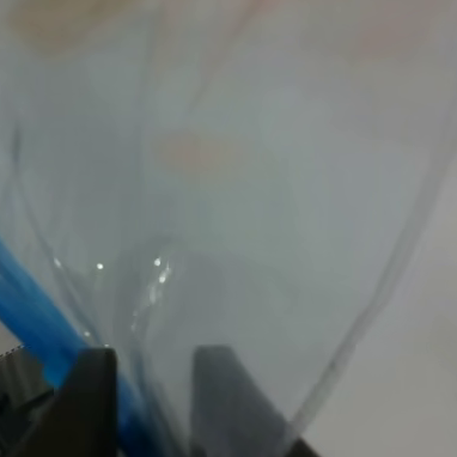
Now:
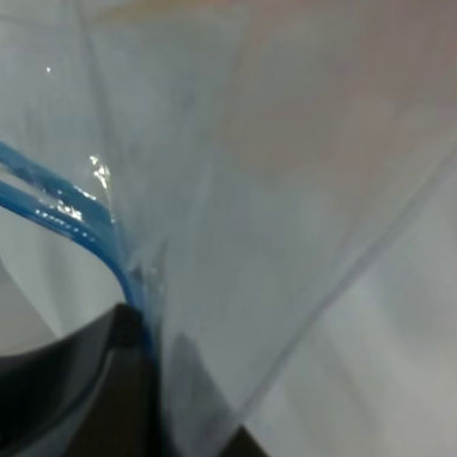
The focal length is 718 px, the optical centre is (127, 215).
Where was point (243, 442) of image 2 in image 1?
on the gripper
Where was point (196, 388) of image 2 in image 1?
on the gripper
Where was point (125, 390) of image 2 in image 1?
on the gripper
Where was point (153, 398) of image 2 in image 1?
on the gripper
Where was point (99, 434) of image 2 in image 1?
on the gripper
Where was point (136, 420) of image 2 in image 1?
on the gripper
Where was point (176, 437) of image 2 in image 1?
on the gripper
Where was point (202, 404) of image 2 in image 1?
on the gripper
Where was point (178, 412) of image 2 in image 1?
on the gripper
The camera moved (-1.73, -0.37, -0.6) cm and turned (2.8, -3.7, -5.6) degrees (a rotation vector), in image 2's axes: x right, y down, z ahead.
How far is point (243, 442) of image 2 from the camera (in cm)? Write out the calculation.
Match in image 1: it moves with the camera, so can't triangulate
Estimated depth ≈ 8.8 cm
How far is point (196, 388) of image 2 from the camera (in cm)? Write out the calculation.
Match in image 1: it moves with the camera, so can't triangulate
Estimated depth ≈ 10.0 cm
